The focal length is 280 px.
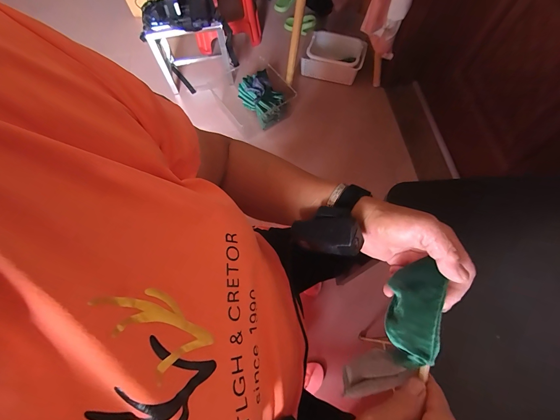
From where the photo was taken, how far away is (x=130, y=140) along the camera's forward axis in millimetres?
185

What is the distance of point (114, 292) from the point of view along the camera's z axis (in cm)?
15.6

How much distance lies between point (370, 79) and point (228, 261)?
1.48 meters

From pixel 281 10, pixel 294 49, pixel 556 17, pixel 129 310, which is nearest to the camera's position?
pixel 129 310

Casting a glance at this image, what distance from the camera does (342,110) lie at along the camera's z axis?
1.47 meters

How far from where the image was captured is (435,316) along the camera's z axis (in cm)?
24.8

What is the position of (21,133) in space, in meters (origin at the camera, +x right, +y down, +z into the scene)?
(-0.132, -0.039, 0.141)

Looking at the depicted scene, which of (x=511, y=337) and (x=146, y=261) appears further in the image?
(x=511, y=337)

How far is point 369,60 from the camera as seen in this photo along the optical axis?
1.38m

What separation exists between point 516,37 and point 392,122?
0.52 metres

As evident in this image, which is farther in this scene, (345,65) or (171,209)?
(345,65)

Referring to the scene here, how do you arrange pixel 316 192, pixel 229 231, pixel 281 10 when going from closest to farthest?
pixel 229 231, pixel 316 192, pixel 281 10

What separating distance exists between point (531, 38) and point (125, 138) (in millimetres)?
1303

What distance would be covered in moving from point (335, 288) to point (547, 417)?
2.139ft

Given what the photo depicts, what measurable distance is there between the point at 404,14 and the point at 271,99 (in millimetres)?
598

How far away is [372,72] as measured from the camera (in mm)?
1393

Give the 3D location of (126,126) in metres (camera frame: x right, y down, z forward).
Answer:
(-0.103, -0.056, 0.185)

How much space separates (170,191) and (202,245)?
0.149ft

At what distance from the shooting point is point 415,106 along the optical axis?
1337 millimetres

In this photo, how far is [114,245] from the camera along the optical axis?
0.532ft

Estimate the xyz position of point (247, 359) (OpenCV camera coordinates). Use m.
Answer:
(-0.024, 0.113, 0.209)

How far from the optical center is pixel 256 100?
1.31 metres

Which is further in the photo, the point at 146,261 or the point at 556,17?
the point at 556,17
